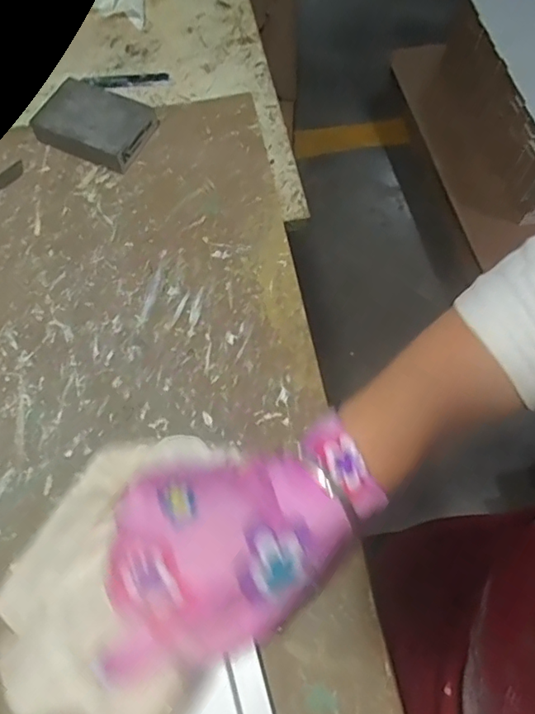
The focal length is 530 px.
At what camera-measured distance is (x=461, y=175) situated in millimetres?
1503

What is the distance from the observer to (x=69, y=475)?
1.322 ft

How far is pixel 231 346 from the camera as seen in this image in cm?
44.6

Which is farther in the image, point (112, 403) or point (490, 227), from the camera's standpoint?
point (490, 227)

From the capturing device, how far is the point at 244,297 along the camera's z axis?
0.465 metres

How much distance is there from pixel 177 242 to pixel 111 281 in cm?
6.9

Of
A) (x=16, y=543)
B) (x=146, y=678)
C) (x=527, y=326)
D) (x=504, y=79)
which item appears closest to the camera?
(x=146, y=678)

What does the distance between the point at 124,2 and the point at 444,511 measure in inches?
49.80

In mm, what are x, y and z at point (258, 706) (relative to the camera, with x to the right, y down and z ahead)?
(-5, 217, 331)

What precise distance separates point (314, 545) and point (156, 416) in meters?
0.194

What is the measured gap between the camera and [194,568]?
0.249 meters

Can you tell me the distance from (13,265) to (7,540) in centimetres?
23.9

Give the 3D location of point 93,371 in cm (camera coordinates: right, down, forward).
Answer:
(-14.3, 1.2, 43.7)

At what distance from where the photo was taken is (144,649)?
0.257 m

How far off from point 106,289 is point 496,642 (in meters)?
0.386

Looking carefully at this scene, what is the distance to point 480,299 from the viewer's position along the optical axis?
301 mm

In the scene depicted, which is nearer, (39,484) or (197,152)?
(39,484)

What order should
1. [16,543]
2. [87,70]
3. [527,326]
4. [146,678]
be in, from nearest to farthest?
[146,678] < [527,326] < [16,543] < [87,70]

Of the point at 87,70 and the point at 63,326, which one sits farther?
the point at 87,70

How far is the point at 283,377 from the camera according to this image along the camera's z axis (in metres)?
0.435

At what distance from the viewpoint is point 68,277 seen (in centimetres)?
47.4

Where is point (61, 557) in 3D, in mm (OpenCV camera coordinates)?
(-137, 134, 355)

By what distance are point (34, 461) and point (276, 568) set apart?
237 millimetres
